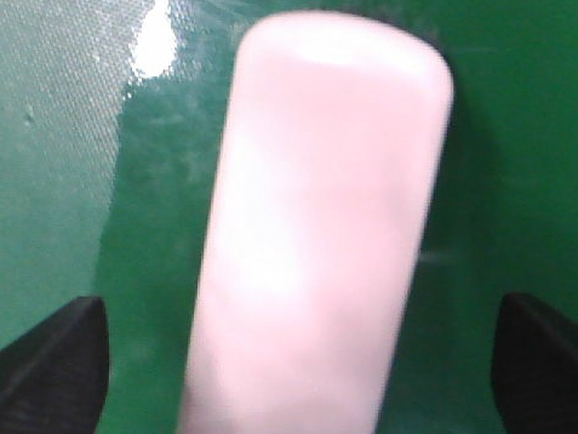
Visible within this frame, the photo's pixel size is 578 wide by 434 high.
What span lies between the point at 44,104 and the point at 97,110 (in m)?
0.014

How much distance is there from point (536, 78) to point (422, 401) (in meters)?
0.099

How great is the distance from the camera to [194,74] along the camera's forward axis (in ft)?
0.522

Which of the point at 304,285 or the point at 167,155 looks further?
the point at 167,155

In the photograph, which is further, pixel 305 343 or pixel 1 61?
pixel 1 61

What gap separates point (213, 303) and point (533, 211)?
0.315ft

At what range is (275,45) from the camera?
0.340 feet

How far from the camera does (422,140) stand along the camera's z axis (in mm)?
105

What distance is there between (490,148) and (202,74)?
8.0 centimetres

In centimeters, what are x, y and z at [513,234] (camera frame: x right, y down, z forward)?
(6.3, 0.5, 16.7)

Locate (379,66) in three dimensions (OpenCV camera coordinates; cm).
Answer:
(1.6, -2.6, 10.1)

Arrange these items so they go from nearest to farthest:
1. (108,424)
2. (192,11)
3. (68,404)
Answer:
1. (68,404)
2. (192,11)
3. (108,424)

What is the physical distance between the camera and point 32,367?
9.0 centimetres

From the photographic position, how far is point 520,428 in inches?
4.35

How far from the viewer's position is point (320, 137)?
106 mm

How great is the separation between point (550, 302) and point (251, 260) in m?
0.101

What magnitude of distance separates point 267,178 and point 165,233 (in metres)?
0.070

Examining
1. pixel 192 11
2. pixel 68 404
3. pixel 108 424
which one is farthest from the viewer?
pixel 108 424

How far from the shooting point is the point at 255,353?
0.387ft

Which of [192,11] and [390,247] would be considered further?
[192,11]

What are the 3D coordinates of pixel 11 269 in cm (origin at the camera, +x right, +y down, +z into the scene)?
(-7.9, 1.5, 17.6)

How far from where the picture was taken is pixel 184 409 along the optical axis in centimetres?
12.9

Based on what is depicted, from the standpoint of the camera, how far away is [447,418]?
183mm
